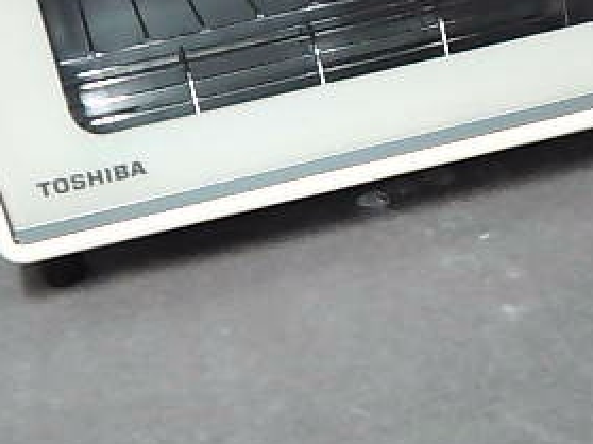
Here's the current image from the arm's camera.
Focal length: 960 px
1. What is the distance between the camera and point <407, 245>?
~394 mm
2. Please verify whether the lens is less than 690 mm from point <411, 334>. Yes or no?
yes
3. Depth check: which is nearer the camera, point <398, 440> or point <181, 43>?
point <398, 440>
4. Which is the more distant of point <560, 381> and point <394, 213>?
point <394, 213>
5. Please estimate how far point <436, 58> lies from point <394, 213>.
~70 mm
6. What is the distance between the camera and point <436, 58>?
~380 mm
7. Compute the norm of the vector from point <398, 440> to point <407, 245>.
~116 mm
